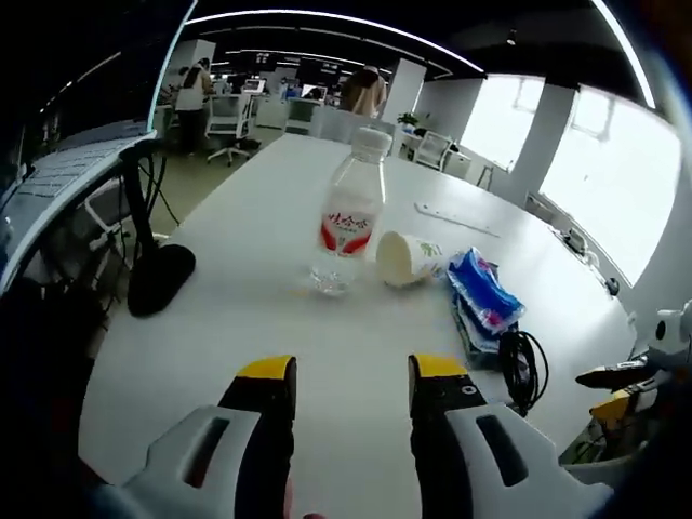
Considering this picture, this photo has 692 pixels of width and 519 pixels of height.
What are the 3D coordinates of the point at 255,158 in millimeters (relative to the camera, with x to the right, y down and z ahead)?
(-268, -275, 551)

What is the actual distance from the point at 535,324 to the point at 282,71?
202.55 inches

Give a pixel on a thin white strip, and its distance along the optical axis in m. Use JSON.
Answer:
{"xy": [456, 222], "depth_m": 0.548}

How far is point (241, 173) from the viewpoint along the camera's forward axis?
1.482 ft

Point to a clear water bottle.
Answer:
(349, 215)

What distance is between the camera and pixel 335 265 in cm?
22.8

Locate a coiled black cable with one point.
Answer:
[523,366]

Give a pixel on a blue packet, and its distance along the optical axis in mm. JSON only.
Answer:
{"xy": [483, 290], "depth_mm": 285}

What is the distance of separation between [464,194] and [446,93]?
5569 mm

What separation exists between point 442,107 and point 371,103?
11.677ft

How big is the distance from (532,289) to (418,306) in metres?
0.355

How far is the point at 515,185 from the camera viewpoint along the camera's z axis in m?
2.527

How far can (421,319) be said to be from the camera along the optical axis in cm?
26.0

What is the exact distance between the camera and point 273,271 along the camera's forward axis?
0.258 m

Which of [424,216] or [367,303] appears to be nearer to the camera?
[367,303]

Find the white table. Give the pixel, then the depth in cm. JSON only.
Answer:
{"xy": [258, 324], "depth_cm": 19.9}

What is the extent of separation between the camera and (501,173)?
9.235 feet

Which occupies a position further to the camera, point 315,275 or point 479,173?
point 479,173

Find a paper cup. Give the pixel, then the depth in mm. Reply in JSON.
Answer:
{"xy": [410, 260], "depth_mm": 256}

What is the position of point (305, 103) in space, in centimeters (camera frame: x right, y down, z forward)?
(-56.7, -185.9, 225.8)

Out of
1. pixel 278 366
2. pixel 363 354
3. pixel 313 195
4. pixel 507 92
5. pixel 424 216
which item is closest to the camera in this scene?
pixel 278 366

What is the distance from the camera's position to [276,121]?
13.548ft

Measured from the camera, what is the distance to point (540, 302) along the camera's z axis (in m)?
0.370
